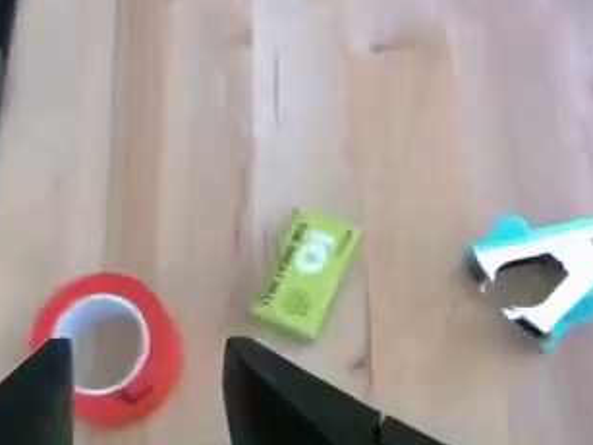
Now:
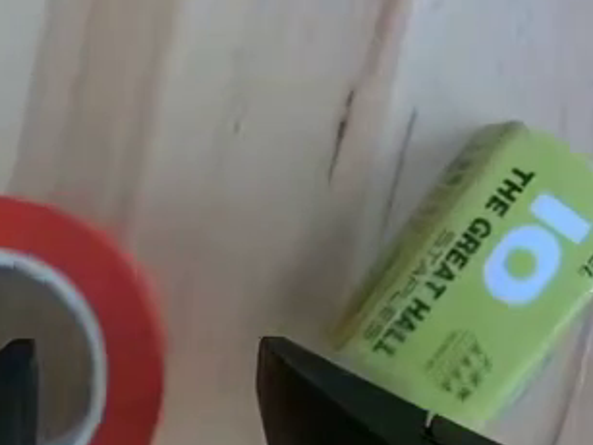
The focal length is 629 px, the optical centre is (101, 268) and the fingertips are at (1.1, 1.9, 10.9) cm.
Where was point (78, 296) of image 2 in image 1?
[133, 307]
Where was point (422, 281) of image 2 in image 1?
[274, 274]
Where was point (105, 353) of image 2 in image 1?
[147, 329]
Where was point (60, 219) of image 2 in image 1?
[124, 277]
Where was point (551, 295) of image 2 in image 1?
[327, 266]
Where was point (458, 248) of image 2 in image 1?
[285, 258]
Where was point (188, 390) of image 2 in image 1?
[193, 335]
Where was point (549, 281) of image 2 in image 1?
[325, 262]
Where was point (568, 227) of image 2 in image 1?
[326, 240]
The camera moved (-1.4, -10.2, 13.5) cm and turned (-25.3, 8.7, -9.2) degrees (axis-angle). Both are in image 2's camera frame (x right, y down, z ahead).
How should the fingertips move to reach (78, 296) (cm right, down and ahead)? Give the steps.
Match in image 1: (133, 307)
Lens distortion: small
With the camera's turn undone = (133, 307) rotated by (25.3, -8.7, 9.2) degrees = (52, 14)
Disparity in y = 14 - 296 = -282 px
Pixels from centre = 14 - 268 = -254 px
Depth = (focal length · move down - pixels from centre · move ahead) / disparity = (629 · (-10.2) - (-254) · 13.5) / (-282) = (-6415.8 - (-3429)) / (-282) = -2986.8 / (-282) = 10.6 cm
Right of the camera = (x - centre x) · depth / focal length = (78 - 101) · 10.6 / 629 = -0.4 cm
Down from the camera = (y - centre y) · depth / focal length = (296 - 268) · 10.6 / 629 = 0.5 cm
From the fingertips = (right, down, depth) - fingertips = (-0.4, 0.5, 10.6) - (1.1, 1.9, 10.9) = (-1.5, -1.4, -0.3) cm
Would closing now pinch that exact spot? maybe
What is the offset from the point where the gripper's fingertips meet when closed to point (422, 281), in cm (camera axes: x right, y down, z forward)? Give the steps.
Match in image 1: (274, 274)
Lens distortion: small
With the camera's turn undone = (274, 274) rotated by (25.3, -8.7, 9.2) degrees = (204, 6)
Disparity in y = 6 - 281 = -275 px
Pixels from centre = 6 - 268 = -262 px
Depth = (focal length · move down - pixels from centre · move ahead) / disparity = (629 · (-10.2) - (-262) · 13.5) / (-275) = (-6415.8 - (-3537)) / (-275) = -2878.8 / (-275) = 10.5 cm
Right of the camera = (x - centre x) · depth / focal length = (422 - 101) · 10.5 / 629 = 5.4 cm
Down from the camera = (y - centre y) · depth / focal length = (281 - 268) · 10.5 / 629 = 0.2 cm
From the fingertips = (right, down, depth) - fingertips = (5.4, 0.2, 10.5) - (1.1, 1.9, 10.9) = (4.3, -1.7, -0.4) cm
Would closing now pinch that exact spot? maybe
